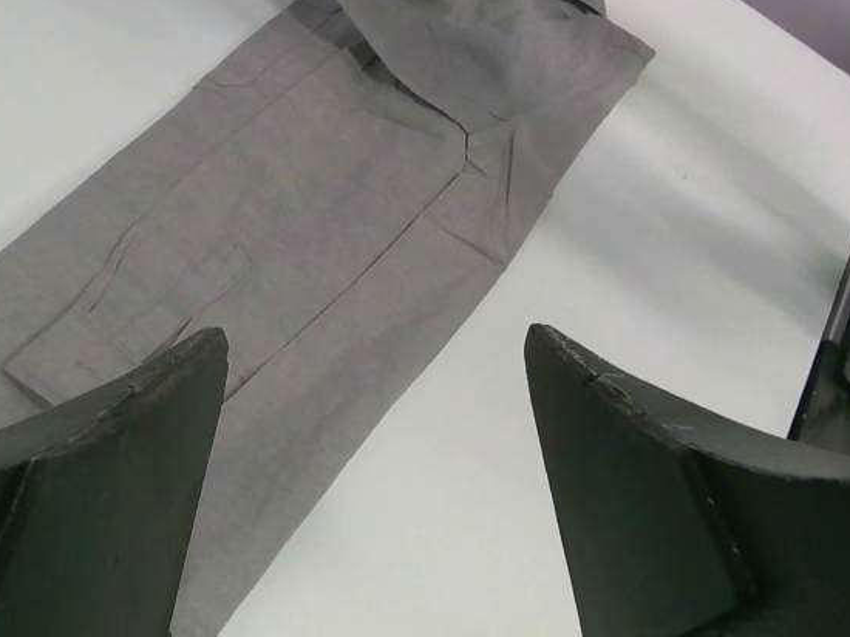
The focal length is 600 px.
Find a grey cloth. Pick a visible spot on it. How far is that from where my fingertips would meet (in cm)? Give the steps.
Where the fingertips would meet: at (371, 335), depth ≈ 14.9 cm
Grey cloth: at (342, 187), depth ≈ 43.8 cm
Forward = object depth − fingertip depth = 43.8 − 14.9 = 28.9 cm
Right of the fingertips ≈ -2.5 cm
Down from the fingertips ≈ -7.3 cm
Straight-line distance = √(forward² + right² + down²) = √(28.9² + (-2.5)² + (-7.3)²) = 29.9 cm
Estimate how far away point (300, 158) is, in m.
0.44
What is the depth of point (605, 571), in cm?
9.9
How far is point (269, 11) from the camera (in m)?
0.51
